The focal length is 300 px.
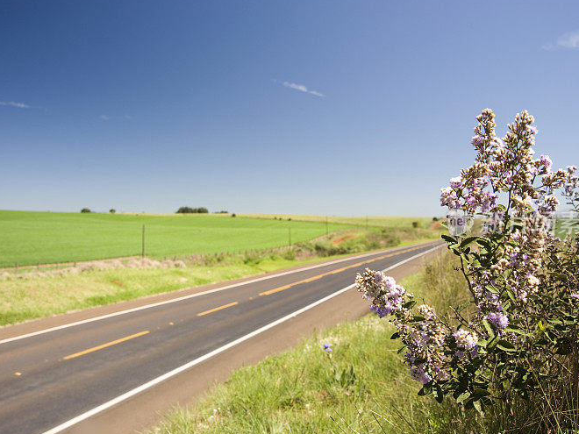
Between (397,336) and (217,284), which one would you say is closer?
(397,336)

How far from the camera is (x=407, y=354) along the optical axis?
2335 millimetres

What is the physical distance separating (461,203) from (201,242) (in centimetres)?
4257

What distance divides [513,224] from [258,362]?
6563mm

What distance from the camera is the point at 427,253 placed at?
16.3 m

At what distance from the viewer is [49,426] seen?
521 centimetres

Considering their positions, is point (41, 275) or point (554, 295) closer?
point (554, 295)

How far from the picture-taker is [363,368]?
510 cm

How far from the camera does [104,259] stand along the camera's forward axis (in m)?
28.0

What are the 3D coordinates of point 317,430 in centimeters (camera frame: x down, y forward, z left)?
(253, 353, -33)

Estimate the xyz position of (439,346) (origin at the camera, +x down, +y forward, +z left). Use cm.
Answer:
(90, 206, -103)

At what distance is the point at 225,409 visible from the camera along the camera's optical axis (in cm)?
456

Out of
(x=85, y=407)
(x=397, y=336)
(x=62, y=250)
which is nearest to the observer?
(x=397, y=336)

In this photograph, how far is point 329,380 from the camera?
4.83 metres

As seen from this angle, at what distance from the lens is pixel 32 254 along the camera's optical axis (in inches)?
1091

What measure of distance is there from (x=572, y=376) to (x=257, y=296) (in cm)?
1341

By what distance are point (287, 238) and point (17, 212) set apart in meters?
66.0

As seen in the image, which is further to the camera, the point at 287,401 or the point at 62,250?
the point at 62,250

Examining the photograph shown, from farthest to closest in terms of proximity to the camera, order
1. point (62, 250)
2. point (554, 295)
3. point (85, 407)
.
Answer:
point (62, 250) > point (85, 407) > point (554, 295)

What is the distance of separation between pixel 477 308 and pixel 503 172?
3.30ft

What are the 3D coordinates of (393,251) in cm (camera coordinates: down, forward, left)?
(424, 3670, -1266)

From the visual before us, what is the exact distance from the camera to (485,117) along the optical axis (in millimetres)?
2345

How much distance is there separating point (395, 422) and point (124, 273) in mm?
17741
